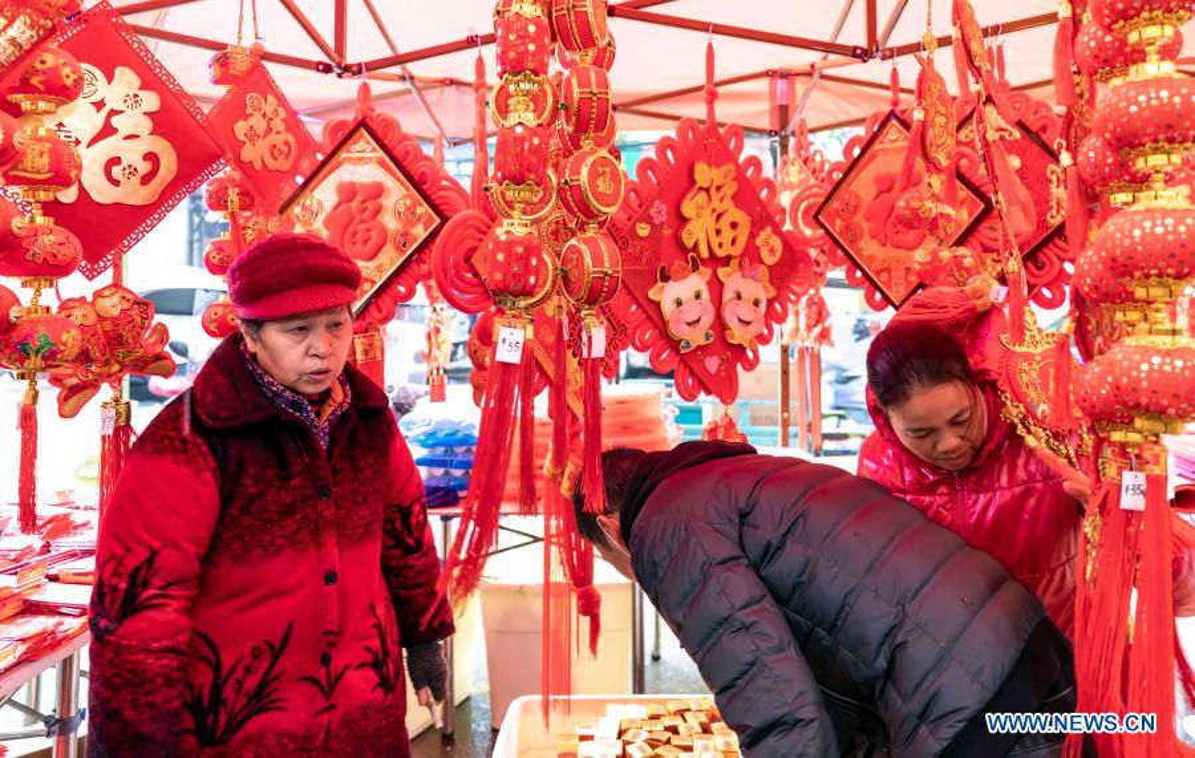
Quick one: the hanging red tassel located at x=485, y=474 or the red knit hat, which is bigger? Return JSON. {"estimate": "hanging red tassel"}
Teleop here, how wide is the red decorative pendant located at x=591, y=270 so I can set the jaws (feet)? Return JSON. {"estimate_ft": 0.3}
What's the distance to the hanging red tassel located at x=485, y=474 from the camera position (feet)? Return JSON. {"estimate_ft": 7.8}
